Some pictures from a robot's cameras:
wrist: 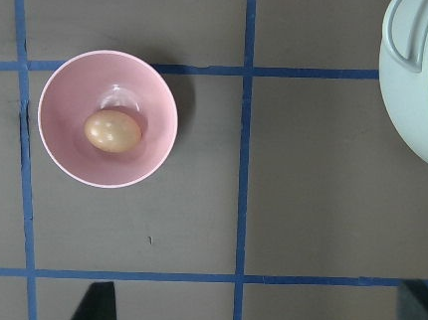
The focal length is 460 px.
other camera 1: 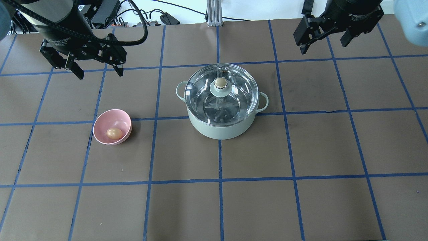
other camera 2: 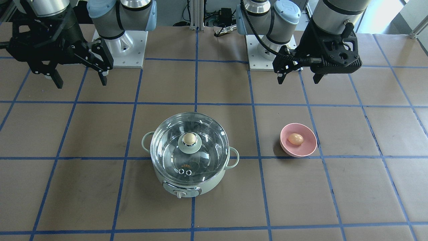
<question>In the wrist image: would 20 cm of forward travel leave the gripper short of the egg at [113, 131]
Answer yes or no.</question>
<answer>Yes</answer>
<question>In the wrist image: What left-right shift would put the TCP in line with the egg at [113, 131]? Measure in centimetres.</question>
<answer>Left: 11.8 cm</answer>
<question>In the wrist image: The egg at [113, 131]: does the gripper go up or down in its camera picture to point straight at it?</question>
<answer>Up</answer>
